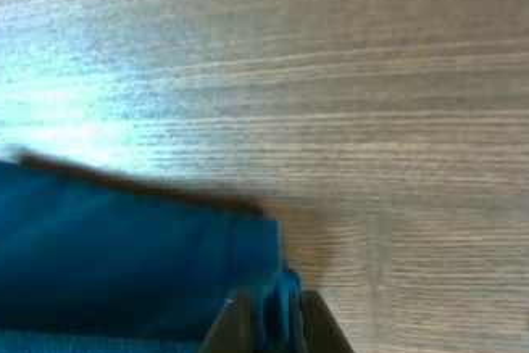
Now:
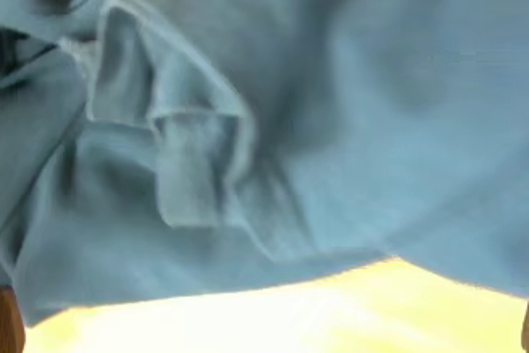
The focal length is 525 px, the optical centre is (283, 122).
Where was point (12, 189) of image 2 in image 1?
out of view
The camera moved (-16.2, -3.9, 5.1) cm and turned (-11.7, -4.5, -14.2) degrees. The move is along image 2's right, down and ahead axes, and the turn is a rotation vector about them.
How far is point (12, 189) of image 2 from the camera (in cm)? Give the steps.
In image 1: out of view, so can't triangulate
Depth by eye ≈ 26.5 cm
